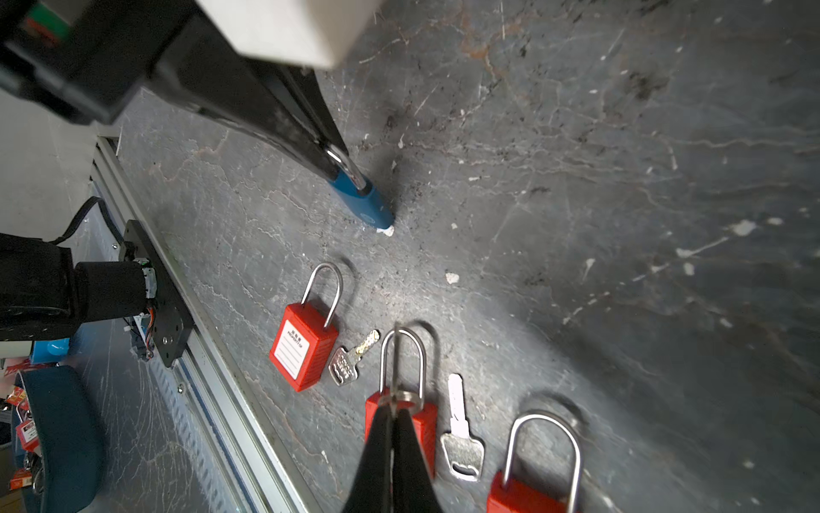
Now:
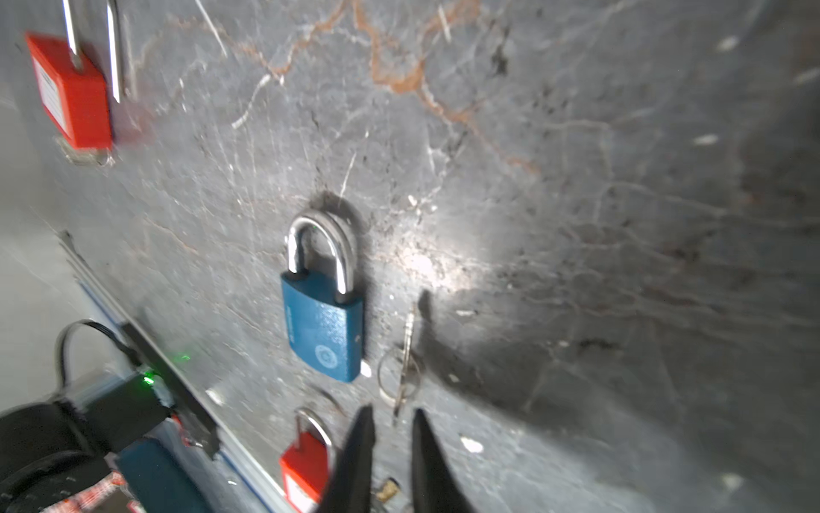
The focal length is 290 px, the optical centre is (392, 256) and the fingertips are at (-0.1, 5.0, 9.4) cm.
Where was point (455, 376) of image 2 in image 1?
[455, 224]
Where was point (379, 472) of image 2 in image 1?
[366, 328]
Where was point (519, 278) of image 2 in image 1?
[508, 155]
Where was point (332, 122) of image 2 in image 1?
[429, 67]
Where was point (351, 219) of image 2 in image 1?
[420, 122]
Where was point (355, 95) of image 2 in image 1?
[449, 56]
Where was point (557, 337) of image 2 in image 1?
[521, 188]
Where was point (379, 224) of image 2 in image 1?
[438, 125]
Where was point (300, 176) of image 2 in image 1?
[396, 95]
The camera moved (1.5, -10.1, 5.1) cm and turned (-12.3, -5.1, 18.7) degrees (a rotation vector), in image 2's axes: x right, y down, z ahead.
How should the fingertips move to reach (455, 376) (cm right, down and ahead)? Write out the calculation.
Same point in image 1: (455, 224)
Lens distortion: small
Corrected for the turn = (455, 224) rotated by (12.3, 5.1, -18.7) degrees = (461, 133)
Disparity in y = 133 - 376 = -243 px
Pixels from centre = 133 - 256 = -123 px
Depth = (focal length * move down - pixels from centre * move ahead) / disparity = (290 * (-10.1) - (-123) * 5.1) / (-243) = (-2929 - (-627.3)) / (-243) = -2301.7 / (-243) = 9.5 cm
Right of the camera ~ 2.1 cm
Down from the camera ~ 3.7 cm
Offset = (right, down, depth) - fingertips = (2.1, 3.7, 9.5) - (-0.1, 5.0, 9.4) = (2.2, -1.3, 0.1) cm
Between the fingers? maybe
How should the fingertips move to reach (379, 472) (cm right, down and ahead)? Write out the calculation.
Same point in image 1: (366, 328)
Lens distortion: small
Corrected for the turn = (366, 328) rotated by (12.3, 5.1, -18.7) degrees = (406, 266)
Disparity in y = 266 - 472 = -206 px
Pixels from centre = 266 - 256 = 10 px
Depth = (focal length * move down - pixels from centre * move ahead) / disparity = (290 * (-10.1) - 10 * 5.1) / (-206) = (-2929 - 51) / (-206) = -2980 / (-206) = 14.5 cm
Right of the camera ~ -0.6 cm
Down from the camera ~ 10.1 cm
Offset = (right, down, depth) - fingertips = (-0.6, 10.1, 14.5) - (-0.1, 5.0, 9.4) = (-0.5, 5.1, 5.1) cm
Between the fingers? no
